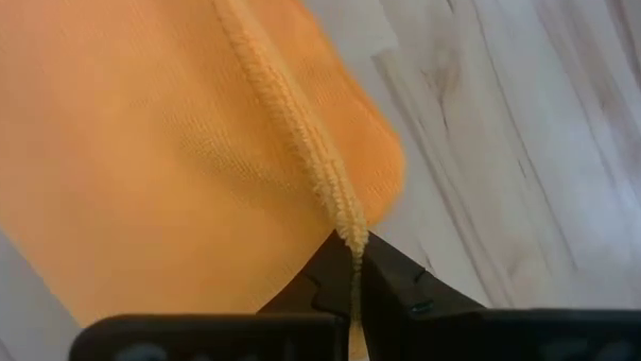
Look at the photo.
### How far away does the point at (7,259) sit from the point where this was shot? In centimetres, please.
12.8 cm

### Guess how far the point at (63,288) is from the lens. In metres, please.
0.130 m

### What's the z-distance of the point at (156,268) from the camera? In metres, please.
0.136 m

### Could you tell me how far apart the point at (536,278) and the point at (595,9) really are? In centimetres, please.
19.6 cm

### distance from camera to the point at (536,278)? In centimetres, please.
21.7 cm

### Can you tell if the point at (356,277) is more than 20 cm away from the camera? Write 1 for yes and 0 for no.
0

